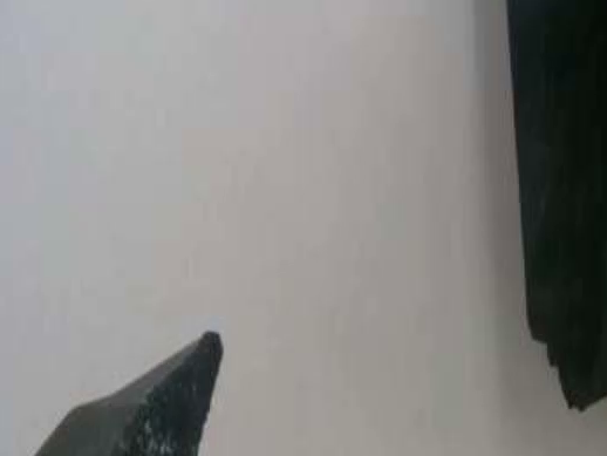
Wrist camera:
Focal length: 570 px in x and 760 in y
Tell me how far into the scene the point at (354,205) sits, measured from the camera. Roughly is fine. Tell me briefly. About 40 cm from the camera.
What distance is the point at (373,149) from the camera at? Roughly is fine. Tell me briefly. Close to 40 cm.
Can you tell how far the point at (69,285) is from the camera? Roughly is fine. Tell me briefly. Roughly 43 cm from the viewpoint.
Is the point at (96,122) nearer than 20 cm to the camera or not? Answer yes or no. no
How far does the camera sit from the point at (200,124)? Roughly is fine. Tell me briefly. Roughly 41 cm from the viewpoint.
